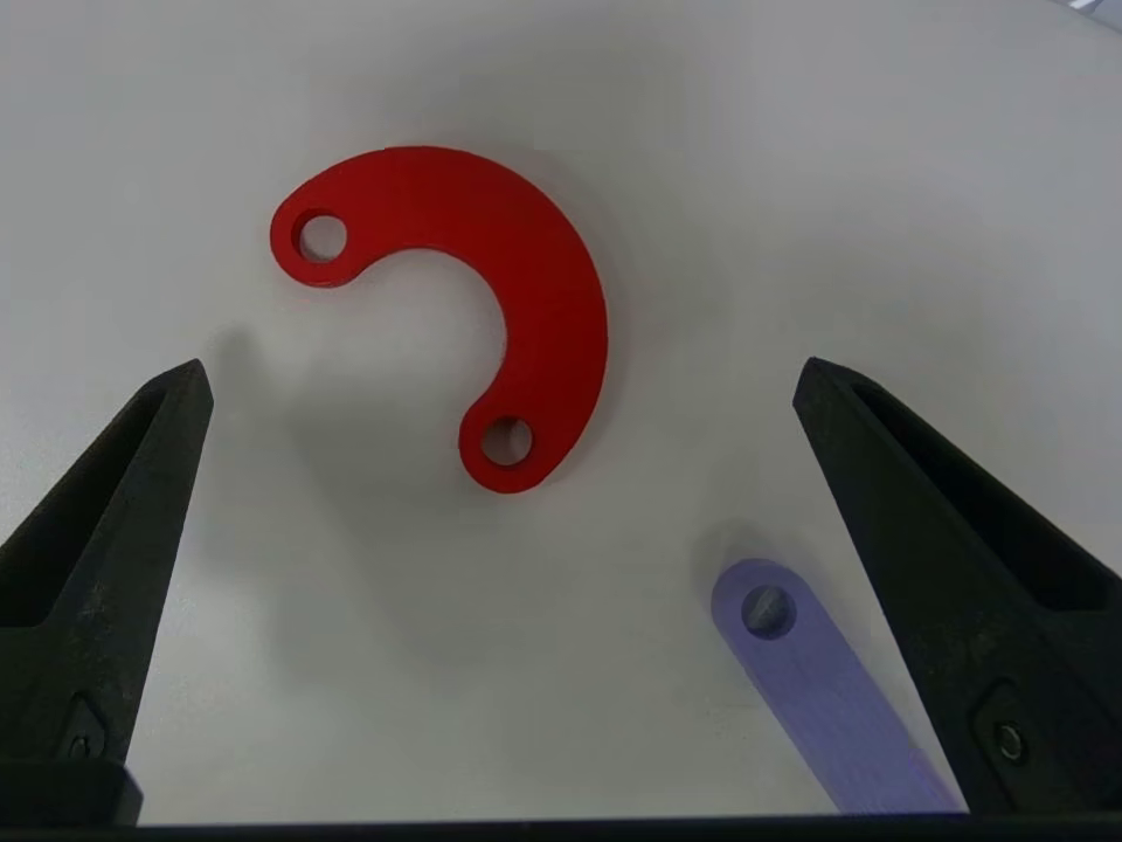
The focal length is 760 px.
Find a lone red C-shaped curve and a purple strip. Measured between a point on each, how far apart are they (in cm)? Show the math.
Lone red C-shaped curve: at (555, 297), depth: about 13.8 cm
Purple strip: at (816, 690), depth: about 13.8 cm
Difference in the image plane: about 8.7 cm
Depth difference = 13.8 - 13.8 = 0.0 cm
Total distance = sqrt(difference in the image plane^2 + depth difference^2) = sqrt(8.7^2 + 0.0^2) = 8.7 cm
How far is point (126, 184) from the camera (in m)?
0.146
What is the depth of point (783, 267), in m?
0.146
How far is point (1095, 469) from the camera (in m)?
0.146
